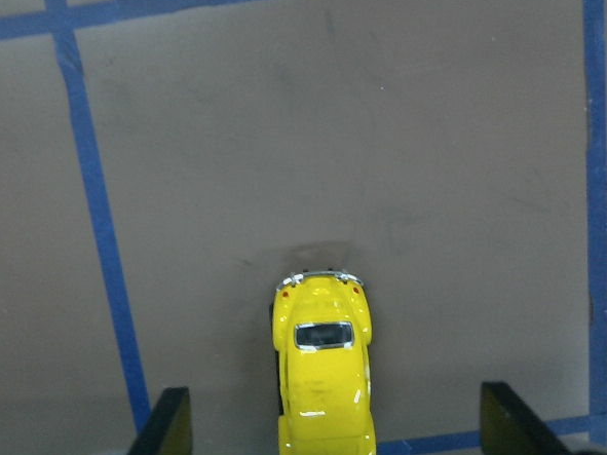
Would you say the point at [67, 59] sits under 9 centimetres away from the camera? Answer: No
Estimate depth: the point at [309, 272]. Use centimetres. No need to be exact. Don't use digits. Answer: Twenty-two centimetres
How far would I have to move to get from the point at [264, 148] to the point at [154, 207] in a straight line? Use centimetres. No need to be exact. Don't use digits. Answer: Six centimetres
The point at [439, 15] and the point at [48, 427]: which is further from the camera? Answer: The point at [48, 427]
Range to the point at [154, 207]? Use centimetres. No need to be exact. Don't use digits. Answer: Twenty-three centimetres
